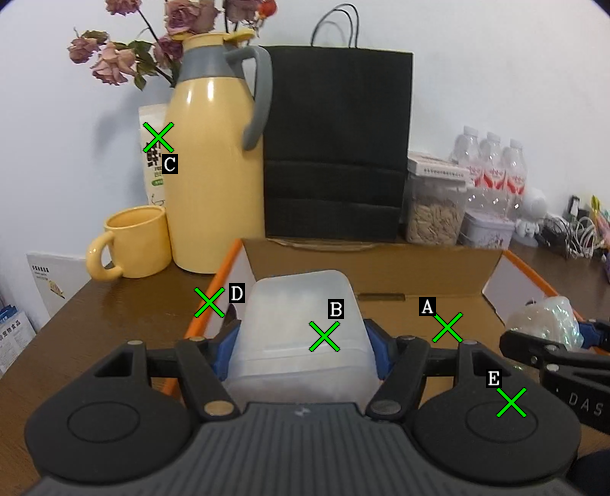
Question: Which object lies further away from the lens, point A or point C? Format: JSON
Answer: {"estimate": "point C"}

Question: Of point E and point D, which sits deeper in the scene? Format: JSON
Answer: {"estimate": "point D"}

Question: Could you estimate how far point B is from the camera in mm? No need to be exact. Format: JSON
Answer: {"estimate_mm": 116}

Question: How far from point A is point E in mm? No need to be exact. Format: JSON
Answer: {"estimate_mm": 252}

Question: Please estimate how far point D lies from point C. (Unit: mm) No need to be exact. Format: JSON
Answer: {"estimate_mm": 316}

